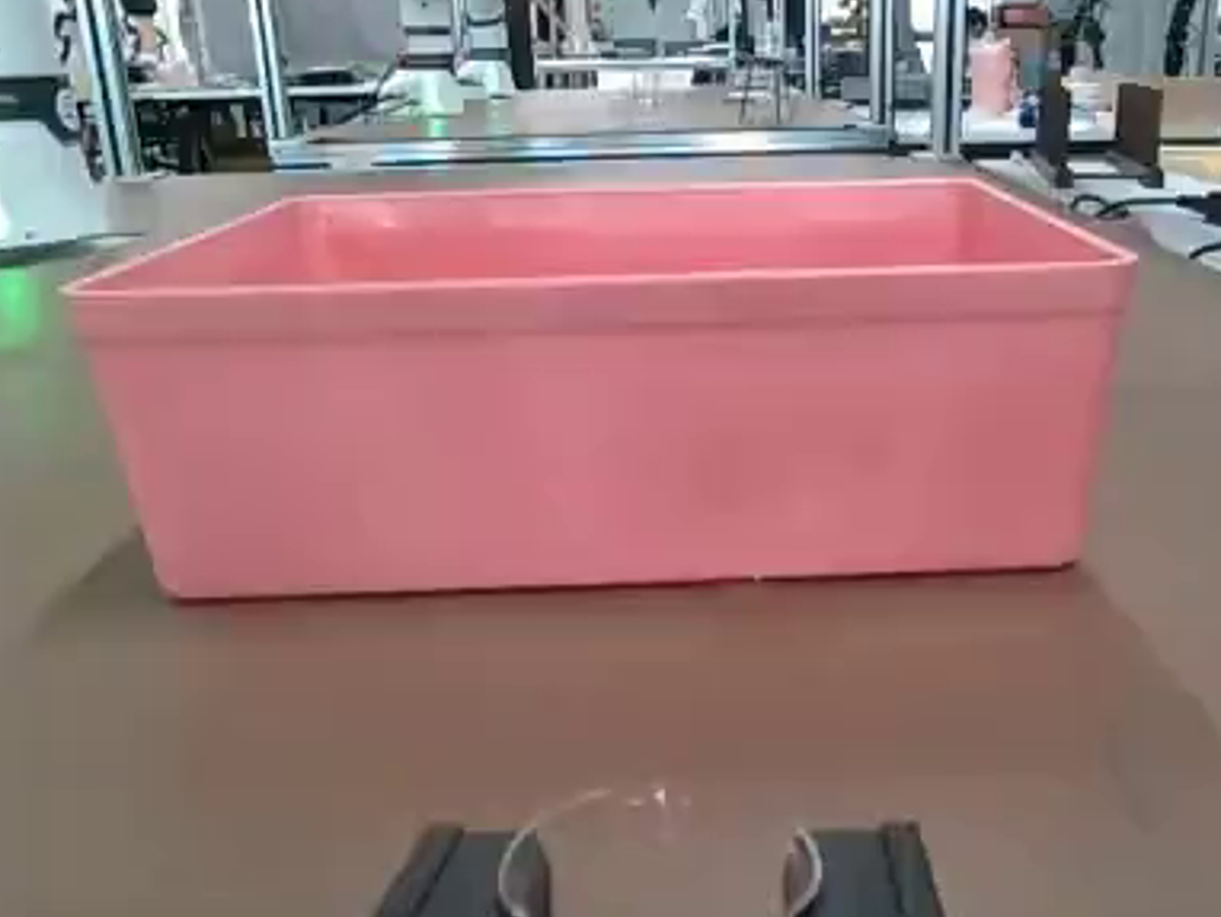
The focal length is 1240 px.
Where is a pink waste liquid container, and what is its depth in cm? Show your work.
Position in the image: (433, 388)
Opposite edges: (104, 401), (1110, 367)
Size in the image = sqrt((1110 - 104)^2 + (401 - 367)^2) = 1007 px
Physical size ≈ 30.1 cm
Depth = focal length * physical size / size in the image = 1240 * 30.1 / 1007 = 37.1 cm
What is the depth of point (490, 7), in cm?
367.7
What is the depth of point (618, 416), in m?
0.373
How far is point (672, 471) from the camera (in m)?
0.382
